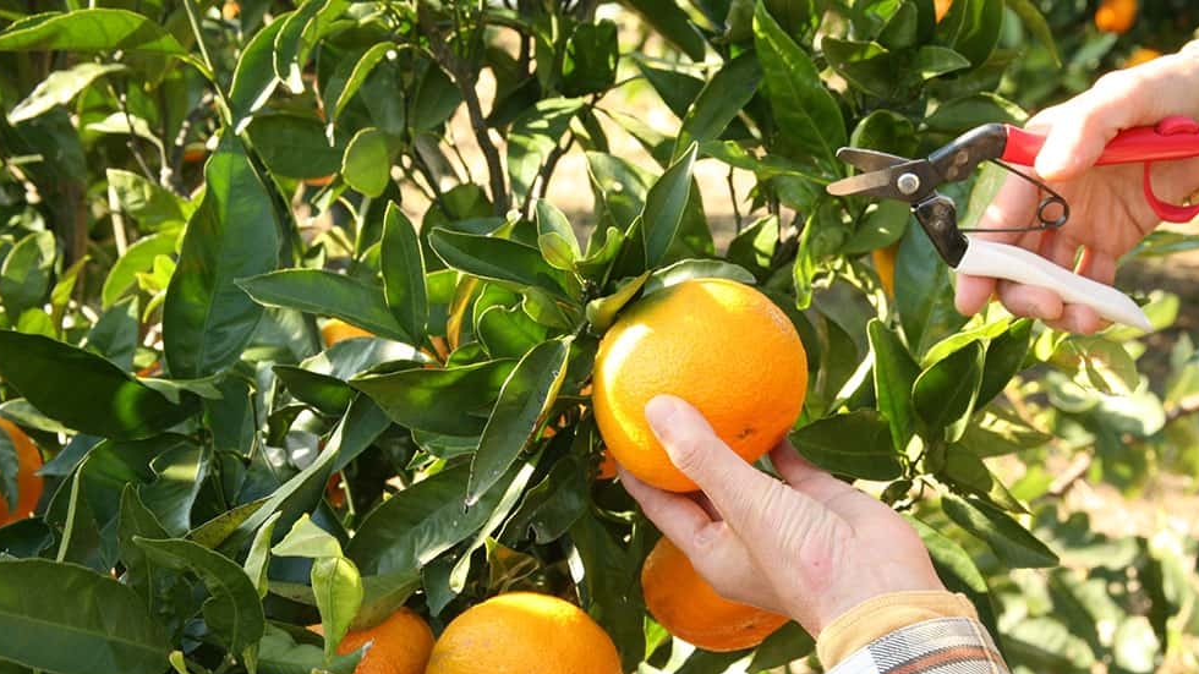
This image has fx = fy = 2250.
Of the pair the spot at <47, 648> and the green leaf at <217, 267>, the one farther out is the green leaf at <217, 267>.
The orange fruit at <700, 372> is at a depth of 839 mm.
The spot at <640, 316> lies at roughly 858 mm from the camera.
Between the green leaf at <217, 267> and the orange fruit at <700, 372>, the distance is 221 mm.
The vector from the spot at <47, 648> to the spot at <777, 348> has a length of 289 mm.
In this image, the depth of the spot at <617, 598> is roughly 934 mm.
